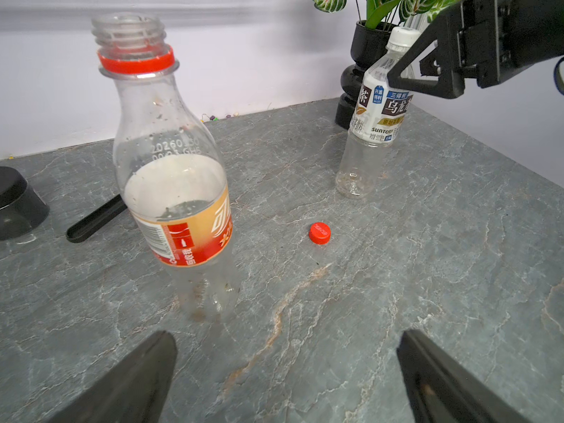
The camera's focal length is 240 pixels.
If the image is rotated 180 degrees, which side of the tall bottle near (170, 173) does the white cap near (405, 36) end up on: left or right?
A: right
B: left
B: left
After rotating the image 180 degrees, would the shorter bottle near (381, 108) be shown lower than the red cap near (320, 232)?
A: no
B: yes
B: yes
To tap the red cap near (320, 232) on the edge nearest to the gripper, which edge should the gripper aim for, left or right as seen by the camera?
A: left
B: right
A: left
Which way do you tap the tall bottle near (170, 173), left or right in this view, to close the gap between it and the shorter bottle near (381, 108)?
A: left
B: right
B: right
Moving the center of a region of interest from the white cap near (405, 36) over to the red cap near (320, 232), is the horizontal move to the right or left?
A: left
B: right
A: left
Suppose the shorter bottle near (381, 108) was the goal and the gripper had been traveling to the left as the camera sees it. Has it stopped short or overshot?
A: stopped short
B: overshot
B: overshot
